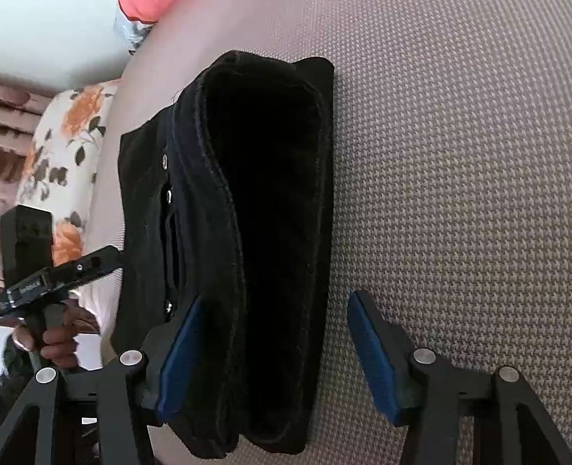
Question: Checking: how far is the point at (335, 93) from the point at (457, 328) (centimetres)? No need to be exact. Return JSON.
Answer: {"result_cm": 12}

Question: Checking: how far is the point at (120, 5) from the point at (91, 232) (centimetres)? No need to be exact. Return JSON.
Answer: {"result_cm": 51}

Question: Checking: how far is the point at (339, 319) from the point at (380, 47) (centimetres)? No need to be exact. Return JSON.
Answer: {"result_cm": 13}

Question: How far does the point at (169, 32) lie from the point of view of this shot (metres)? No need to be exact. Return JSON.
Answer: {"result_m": 0.41}

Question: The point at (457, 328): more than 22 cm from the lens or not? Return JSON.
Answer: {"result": false}

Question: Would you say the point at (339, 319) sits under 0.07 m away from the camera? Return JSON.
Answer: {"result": false}

